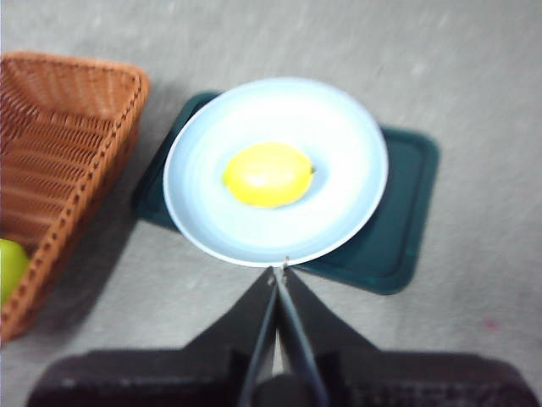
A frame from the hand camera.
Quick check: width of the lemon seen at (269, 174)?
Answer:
about 5.3 cm
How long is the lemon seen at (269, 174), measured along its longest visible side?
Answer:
about 7.5 cm
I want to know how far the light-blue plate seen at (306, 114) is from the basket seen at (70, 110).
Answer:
about 26.0 cm
